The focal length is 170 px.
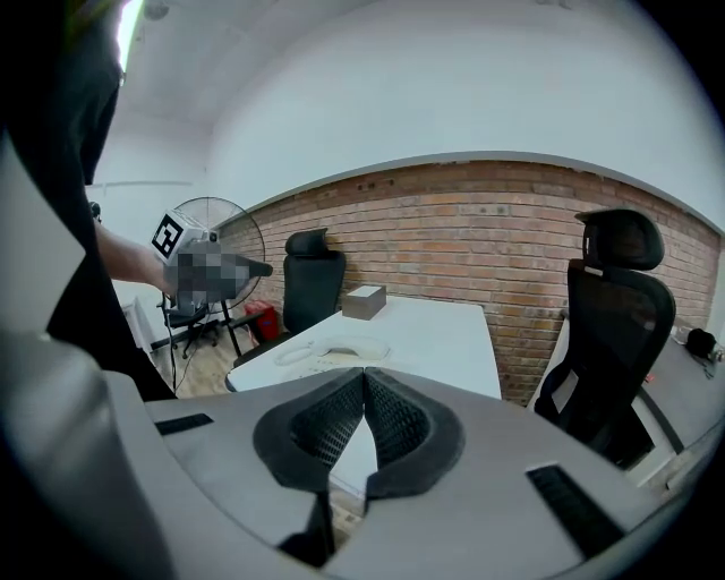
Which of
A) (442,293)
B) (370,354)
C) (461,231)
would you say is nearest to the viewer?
(370,354)

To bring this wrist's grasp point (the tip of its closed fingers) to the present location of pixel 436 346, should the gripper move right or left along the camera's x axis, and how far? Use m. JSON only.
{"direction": "right", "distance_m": 0.234}

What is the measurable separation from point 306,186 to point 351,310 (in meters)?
0.88

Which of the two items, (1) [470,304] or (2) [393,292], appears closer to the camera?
(1) [470,304]

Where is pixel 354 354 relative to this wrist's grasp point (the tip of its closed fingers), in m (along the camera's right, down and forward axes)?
(-0.012, 0.112, 0.270)

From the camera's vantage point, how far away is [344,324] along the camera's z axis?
2.162ft

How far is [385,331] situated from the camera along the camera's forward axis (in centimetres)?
59.4

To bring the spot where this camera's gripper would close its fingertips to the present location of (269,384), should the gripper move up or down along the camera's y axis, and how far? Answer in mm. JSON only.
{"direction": "down", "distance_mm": 194}

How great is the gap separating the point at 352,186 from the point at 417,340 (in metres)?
0.93

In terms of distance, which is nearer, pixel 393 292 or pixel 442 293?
pixel 442 293

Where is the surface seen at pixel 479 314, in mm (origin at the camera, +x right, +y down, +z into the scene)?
(507, 137, 648)

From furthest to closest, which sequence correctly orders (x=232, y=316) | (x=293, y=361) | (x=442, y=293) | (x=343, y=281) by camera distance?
(x=232, y=316)
(x=343, y=281)
(x=442, y=293)
(x=293, y=361)

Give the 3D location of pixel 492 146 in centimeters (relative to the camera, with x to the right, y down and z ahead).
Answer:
(53.9, -56.3, 49.3)

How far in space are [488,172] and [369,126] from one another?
2.103ft

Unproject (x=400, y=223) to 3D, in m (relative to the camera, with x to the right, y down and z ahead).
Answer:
(0.208, -0.319, 0.890)

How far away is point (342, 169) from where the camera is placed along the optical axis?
2.752 ft

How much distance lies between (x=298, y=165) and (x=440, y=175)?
883mm

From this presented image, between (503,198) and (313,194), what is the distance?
1.15 metres

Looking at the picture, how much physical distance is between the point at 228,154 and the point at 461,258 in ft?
8.41

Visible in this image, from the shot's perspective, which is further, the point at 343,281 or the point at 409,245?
the point at 343,281

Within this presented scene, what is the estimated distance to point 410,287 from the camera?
3.066 ft

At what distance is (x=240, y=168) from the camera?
51.68 inches

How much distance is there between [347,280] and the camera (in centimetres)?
112.8

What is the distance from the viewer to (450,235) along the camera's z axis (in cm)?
78.2

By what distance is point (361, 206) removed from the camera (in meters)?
0.97

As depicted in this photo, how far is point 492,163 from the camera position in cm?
60.1

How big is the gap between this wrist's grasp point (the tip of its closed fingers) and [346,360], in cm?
28.3
